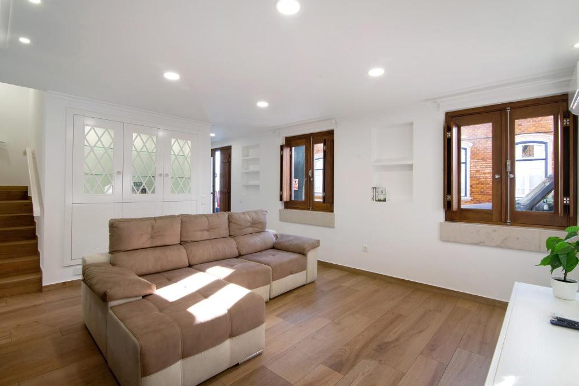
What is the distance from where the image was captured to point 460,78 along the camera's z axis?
2885 millimetres

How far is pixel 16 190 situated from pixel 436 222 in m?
6.68

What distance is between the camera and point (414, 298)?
340 cm

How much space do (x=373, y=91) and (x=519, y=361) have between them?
2863 mm

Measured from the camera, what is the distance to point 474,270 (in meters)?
3.35

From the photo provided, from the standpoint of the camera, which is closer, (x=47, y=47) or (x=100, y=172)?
(x=47, y=47)

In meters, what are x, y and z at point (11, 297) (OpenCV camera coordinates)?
(-3.29, 1.24, 3.23)

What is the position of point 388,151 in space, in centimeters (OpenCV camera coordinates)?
(153, -63, 423)

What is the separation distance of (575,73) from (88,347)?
473cm

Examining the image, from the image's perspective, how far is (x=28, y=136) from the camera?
205 inches

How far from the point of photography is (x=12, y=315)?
2773 mm

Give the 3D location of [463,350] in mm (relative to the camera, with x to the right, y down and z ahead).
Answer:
(1457, 1322, 2305)

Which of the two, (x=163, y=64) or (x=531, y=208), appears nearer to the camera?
(x=163, y=64)

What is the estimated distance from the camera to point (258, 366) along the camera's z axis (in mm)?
2030

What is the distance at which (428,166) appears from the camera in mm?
3681

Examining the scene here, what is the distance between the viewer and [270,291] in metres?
3.23

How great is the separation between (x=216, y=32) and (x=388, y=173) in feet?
10.4

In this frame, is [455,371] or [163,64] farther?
[163,64]

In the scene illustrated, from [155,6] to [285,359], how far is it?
8.72 ft

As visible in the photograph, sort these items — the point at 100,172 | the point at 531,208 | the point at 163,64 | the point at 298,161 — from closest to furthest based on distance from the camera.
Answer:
the point at 163,64, the point at 531,208, the point at 100,172, the point at 298,161

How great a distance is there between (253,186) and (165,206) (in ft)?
7.40

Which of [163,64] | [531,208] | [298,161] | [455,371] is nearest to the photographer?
[455,371]

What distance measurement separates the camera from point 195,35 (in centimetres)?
209
